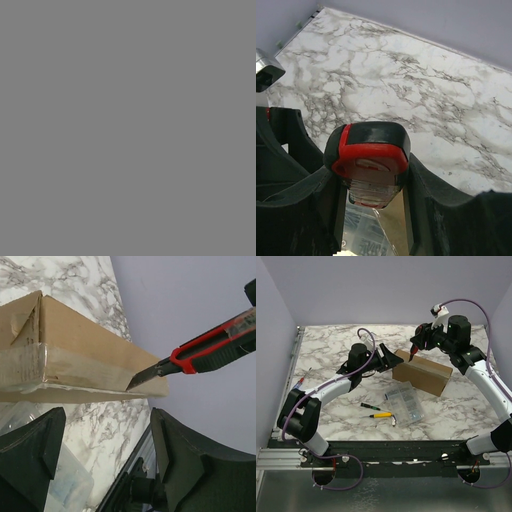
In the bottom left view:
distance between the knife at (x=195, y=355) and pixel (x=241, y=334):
3.3 cm
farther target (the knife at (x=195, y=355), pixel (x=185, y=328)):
pixel (x=185, y=328)
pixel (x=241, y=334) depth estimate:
14.6 cm
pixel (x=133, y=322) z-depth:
71.4 cm
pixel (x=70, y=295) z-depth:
45.0 cm
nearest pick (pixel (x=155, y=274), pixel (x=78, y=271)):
pixel (x=78, y=271)
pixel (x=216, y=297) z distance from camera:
60.9 cm
